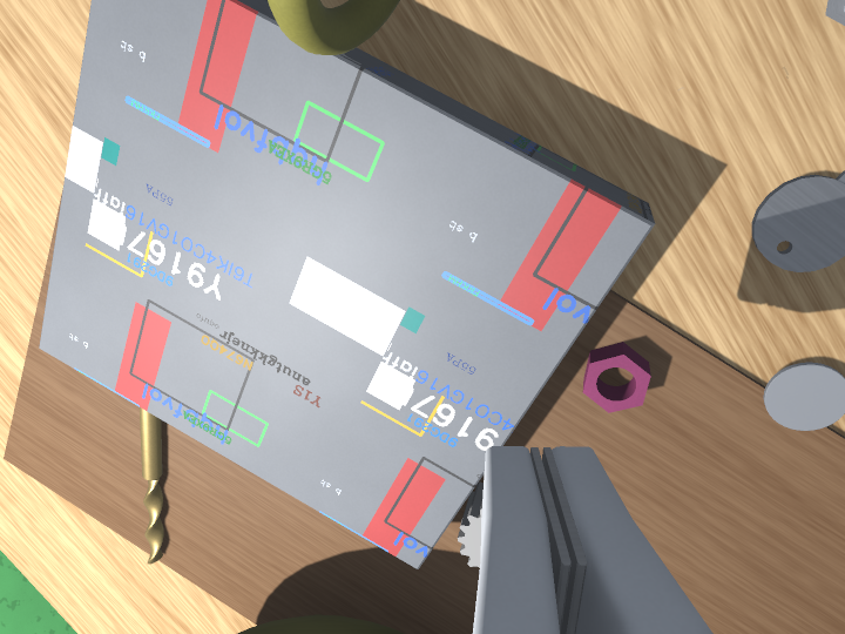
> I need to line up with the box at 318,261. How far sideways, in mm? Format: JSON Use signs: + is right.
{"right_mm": -57}
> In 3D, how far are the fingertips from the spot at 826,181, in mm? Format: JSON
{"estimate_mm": 120}
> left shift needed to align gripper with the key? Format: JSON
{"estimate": false}
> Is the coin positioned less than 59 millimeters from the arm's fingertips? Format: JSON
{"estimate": false}
